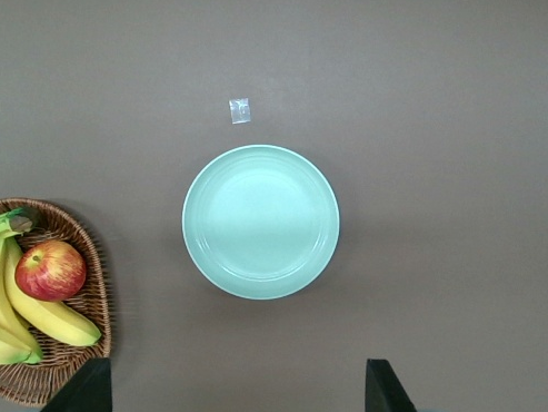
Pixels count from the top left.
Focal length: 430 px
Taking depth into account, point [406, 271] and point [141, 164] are 38 cm apart.
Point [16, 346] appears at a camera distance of 50 cm.
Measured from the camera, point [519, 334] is 59 cm away.
